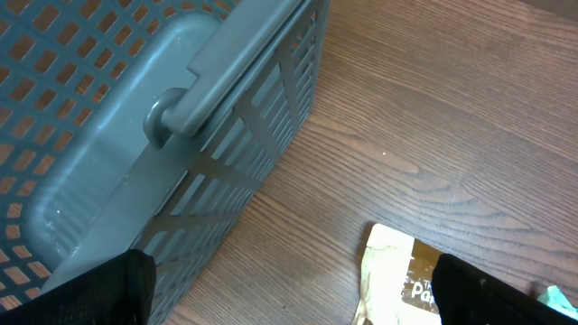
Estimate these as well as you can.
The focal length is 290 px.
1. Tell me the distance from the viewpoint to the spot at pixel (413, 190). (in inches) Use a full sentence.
The spot at pixel (413, 190) lies at roughly 13.5 in from the camera.
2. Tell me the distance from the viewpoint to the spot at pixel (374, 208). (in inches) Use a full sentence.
The spot at pixel (374, 208) lies at roughly 13.6 in from the camera.
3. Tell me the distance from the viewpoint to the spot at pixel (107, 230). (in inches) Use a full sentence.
The spot at pixel (107, 230) lies at roughly 4.5 in from the camera.
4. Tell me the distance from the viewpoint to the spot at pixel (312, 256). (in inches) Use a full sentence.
The spot at pixel (312, 256) lies at roughly 13.5 in from the camera.
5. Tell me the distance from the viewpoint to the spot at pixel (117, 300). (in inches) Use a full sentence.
The spot at pixel (117, 300) lies at roughly 3.2 in from the camera.
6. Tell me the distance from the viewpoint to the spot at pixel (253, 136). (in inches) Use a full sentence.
The spot at pixel (253, 136) lies at roughly 7.8 in from the camera.
